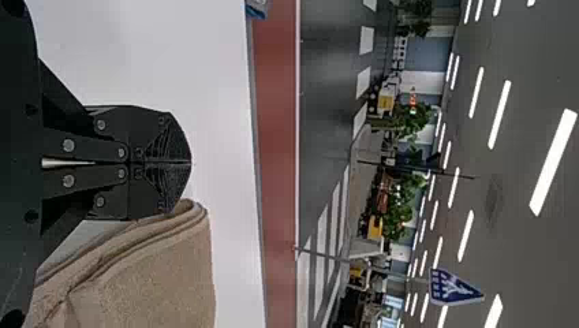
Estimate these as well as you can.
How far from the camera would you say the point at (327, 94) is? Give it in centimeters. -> Its depth is about 429.1 centimeters.
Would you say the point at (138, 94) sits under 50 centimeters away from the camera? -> yes
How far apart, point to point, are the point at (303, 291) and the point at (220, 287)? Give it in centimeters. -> I'd say 440.1 centimeters.
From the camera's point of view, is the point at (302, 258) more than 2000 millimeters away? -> yes
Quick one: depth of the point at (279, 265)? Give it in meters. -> 3.500 meters, roughly.
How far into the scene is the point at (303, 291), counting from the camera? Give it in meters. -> 4.519 meters, roughly.
